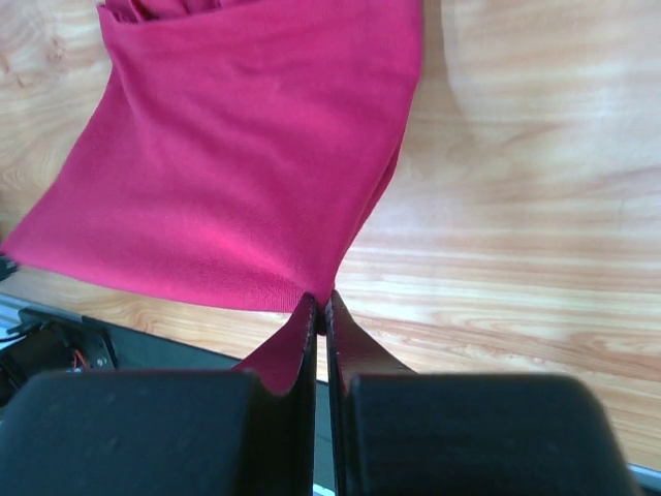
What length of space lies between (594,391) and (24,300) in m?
0.664

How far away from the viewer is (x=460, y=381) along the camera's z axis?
1.31 inches

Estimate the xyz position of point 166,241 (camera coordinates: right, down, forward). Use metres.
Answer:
(-0.086, -0.003, 0.217)

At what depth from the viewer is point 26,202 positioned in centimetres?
44.9

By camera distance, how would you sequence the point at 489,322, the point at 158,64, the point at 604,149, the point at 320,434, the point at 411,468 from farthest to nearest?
1. the point at 158,64
2. the point at 489,322
3. the point at 604,149
4. the point at 320,434
5. the point at 411,468

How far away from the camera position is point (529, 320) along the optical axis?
8.65 inches

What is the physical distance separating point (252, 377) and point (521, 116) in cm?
19.5

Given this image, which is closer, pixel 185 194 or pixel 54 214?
pixel 185 194

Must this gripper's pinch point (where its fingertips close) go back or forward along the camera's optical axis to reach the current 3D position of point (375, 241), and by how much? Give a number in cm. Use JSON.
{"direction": "forward", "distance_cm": 10.0}

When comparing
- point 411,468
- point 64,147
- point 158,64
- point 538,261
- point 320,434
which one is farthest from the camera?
point 64,147

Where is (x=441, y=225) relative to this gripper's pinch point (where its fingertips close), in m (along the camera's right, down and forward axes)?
(0.066, -0.032, 0.076)

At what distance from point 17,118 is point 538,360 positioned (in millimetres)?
502

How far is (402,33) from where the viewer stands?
0.635 feet

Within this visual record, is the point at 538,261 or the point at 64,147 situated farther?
the point at 64,147

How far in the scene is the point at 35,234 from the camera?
24.1cm

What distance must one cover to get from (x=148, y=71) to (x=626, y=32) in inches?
10.53

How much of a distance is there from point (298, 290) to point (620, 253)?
0.152 meters

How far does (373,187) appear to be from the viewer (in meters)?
0.194

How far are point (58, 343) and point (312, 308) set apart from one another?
497 millimetres

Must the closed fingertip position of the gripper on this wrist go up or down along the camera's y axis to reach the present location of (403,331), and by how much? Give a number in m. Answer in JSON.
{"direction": "down", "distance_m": 0.036}

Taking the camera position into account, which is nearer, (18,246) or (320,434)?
(320,434)

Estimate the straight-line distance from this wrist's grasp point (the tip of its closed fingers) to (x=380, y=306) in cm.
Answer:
12.3

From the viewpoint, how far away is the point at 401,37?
195mm

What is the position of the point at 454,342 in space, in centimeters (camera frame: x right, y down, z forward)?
(8.0, 6.0, 24.7)

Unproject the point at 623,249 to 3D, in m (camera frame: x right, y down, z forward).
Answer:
(0.140, 0.002, 0.186)

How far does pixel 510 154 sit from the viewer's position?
0.194m

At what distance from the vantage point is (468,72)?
190mm
